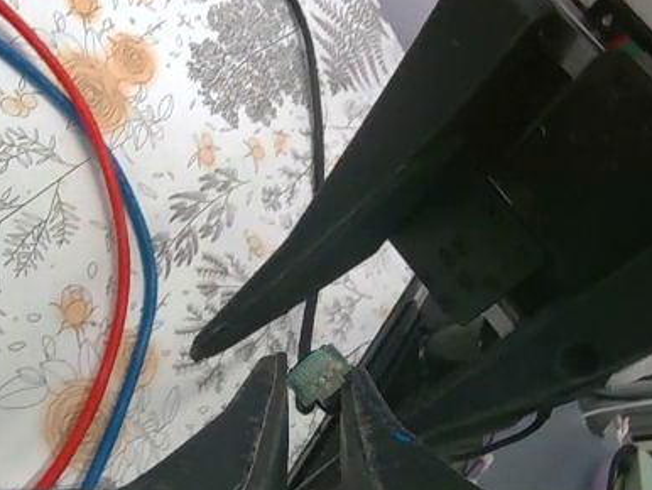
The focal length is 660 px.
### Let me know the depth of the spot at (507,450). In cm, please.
Depth: 59.8 centimeters.

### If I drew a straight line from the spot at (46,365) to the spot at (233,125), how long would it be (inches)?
The distance is about 8.1 inches.

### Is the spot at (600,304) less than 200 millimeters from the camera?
yep

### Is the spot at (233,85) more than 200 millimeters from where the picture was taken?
yep

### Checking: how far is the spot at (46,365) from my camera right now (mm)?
The spot at (46,365) sits about 289 millimeters away.

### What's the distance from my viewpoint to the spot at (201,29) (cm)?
Maybe 43.7 centimeters.

